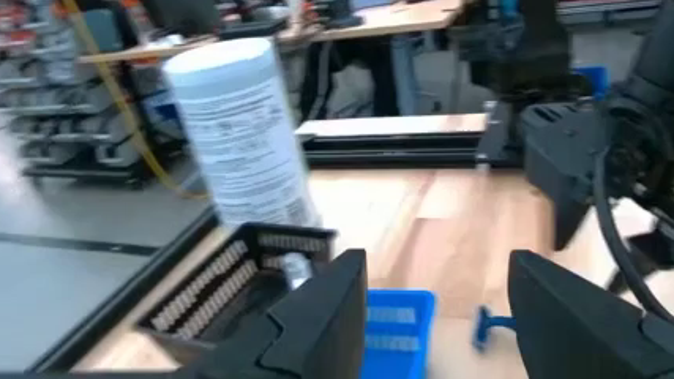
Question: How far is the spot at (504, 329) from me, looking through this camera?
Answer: 394mm.

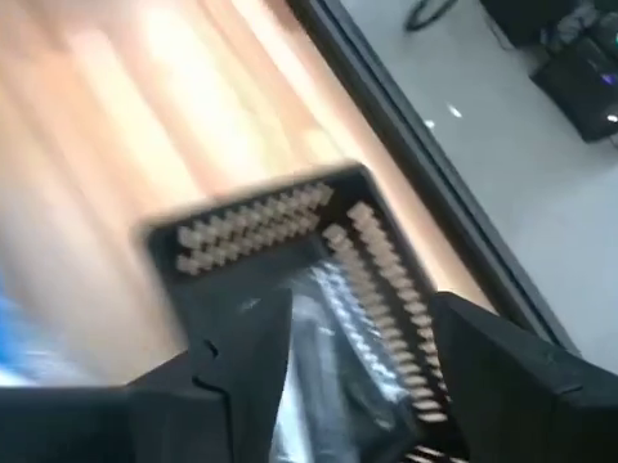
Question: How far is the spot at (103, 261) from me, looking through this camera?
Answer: 199mm.

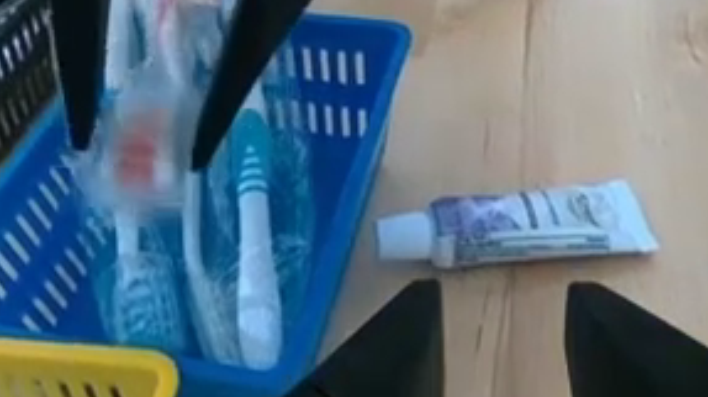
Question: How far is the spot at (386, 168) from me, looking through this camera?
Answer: 327mm.

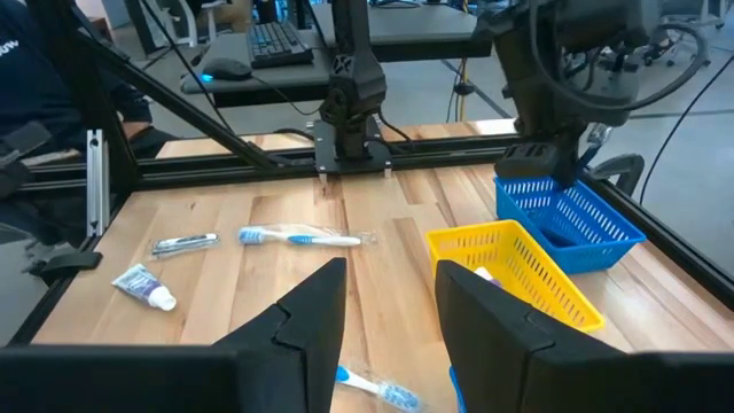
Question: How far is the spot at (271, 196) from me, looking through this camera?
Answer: 576mm.

